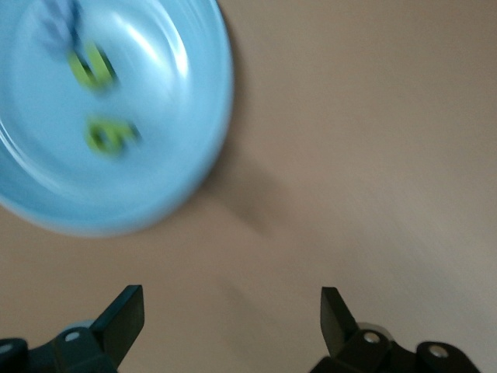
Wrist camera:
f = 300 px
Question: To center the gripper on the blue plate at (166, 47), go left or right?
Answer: left

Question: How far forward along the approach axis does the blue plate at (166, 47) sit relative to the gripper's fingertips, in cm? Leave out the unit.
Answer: 4.5

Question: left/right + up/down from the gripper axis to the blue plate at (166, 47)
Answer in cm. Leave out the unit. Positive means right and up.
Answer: (-4.5, 15.2)

